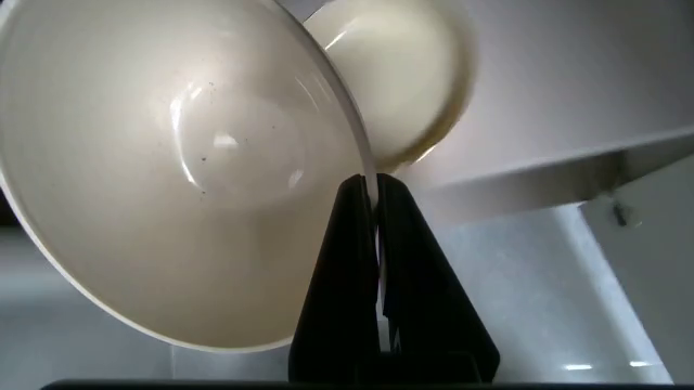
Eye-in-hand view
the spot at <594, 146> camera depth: 22.0cm
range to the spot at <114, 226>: 17.7cm
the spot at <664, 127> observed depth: 20.8cm
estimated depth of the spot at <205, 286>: 18.1cm
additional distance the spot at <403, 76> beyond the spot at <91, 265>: 11.5cm
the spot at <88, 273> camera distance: 16.2cm
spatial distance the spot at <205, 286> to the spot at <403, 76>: 20.8cm
